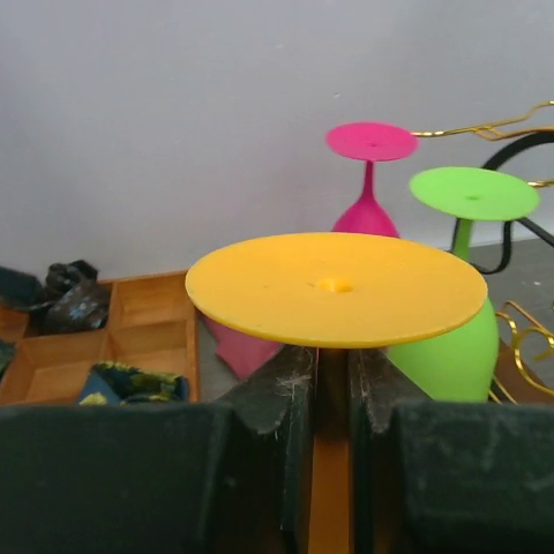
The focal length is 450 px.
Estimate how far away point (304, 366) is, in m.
0.102
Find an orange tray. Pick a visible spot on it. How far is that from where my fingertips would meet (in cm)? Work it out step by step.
Where the fingertips would meet: pixel (329, 330), depth ≈ 14.9 cm
Orange tray: pixel (149, 334), depth ≈ 49.3 cm
Forward = object depth − fingertip depth = 49.3 − 14.9 = 34.4 cm
Right of the fingertips ≈ -20.2 cm
Down from the fingertips ≈ 4.3 cm
Distance = √(forward² + right² + down²) = √(34.4² + (-20.2)² + 4.3²) = 40.1 cm
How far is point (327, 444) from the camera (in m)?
0.107
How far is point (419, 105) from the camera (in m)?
0.580
